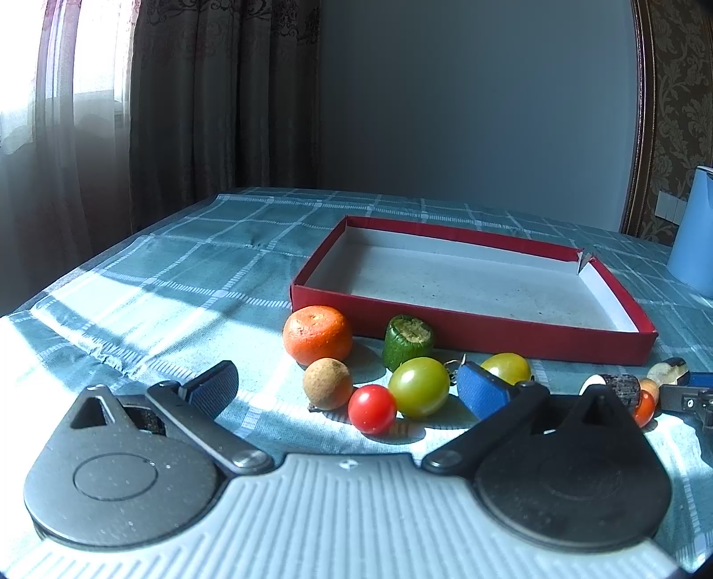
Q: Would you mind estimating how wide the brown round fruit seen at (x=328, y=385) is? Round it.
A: 3 cm
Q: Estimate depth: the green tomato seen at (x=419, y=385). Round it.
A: 17 cm
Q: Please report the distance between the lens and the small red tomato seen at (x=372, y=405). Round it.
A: 16 cm
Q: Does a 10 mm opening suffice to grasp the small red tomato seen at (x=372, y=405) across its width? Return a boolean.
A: false
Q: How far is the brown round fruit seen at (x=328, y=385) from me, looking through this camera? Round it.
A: 17 cm
